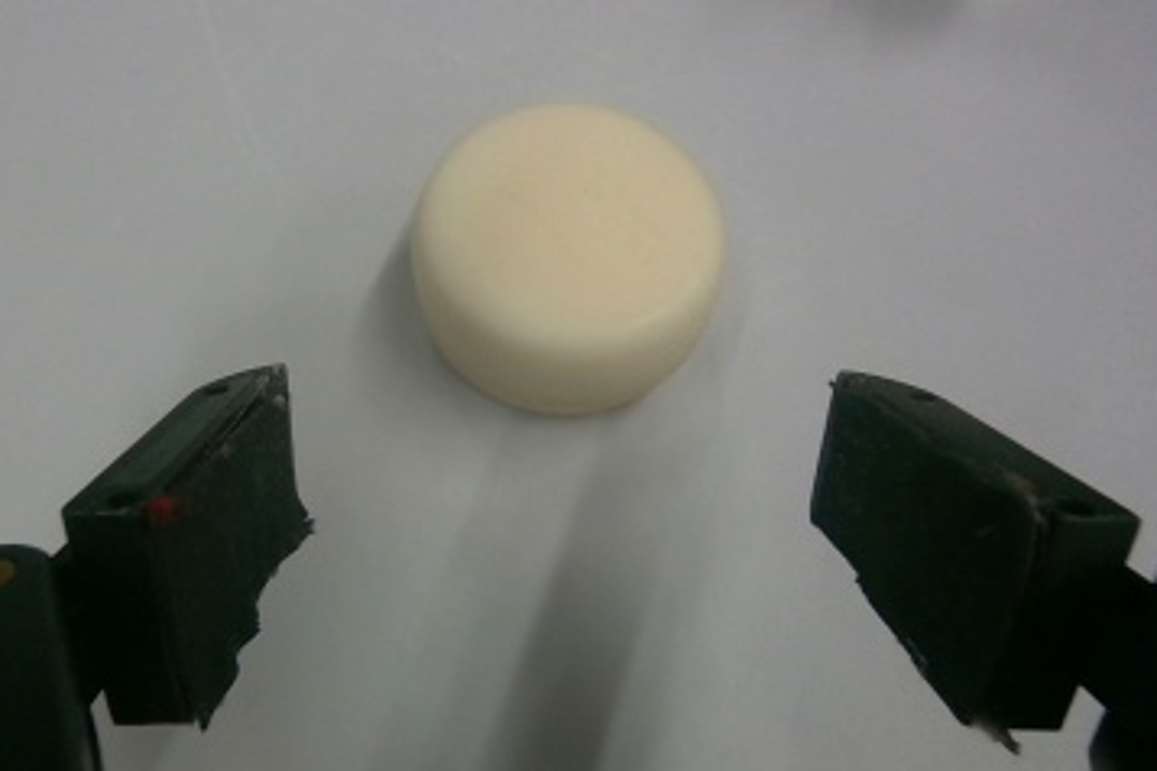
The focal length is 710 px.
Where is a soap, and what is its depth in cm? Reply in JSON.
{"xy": [568, 257], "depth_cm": 13.8}
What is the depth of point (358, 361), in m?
0.17
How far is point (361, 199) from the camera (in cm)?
18.5
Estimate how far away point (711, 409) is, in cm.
16.5
